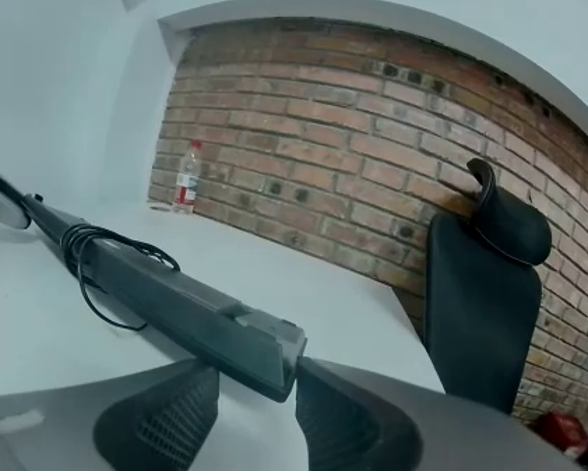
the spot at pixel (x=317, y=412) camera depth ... 2.9 in
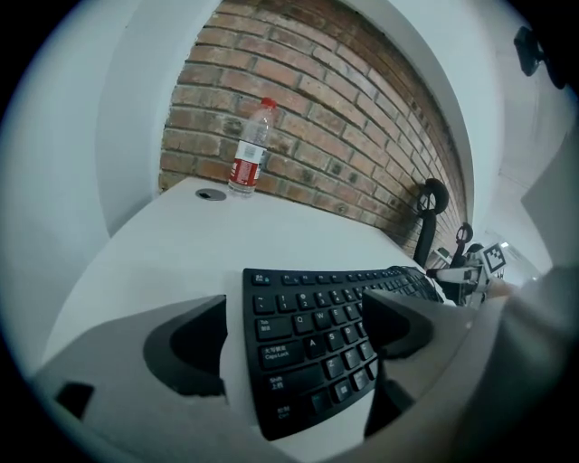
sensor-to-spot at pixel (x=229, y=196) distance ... 11.5 in
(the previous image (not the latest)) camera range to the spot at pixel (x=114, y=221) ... 14.3 in
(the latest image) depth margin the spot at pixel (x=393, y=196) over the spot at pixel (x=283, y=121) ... 9.4 in
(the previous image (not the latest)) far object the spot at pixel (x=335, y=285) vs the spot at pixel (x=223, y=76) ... The spot at pixel (x=223, y=76)
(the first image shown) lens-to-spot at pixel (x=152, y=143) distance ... 25.9 in
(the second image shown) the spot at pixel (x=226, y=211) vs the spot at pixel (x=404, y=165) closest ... The spot at pixel (x=226, y=211)
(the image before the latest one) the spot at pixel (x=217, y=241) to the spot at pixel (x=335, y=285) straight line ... 10.7 in
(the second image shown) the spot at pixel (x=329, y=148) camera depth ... 14.4 in
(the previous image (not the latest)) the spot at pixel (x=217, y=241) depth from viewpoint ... 17.8 in
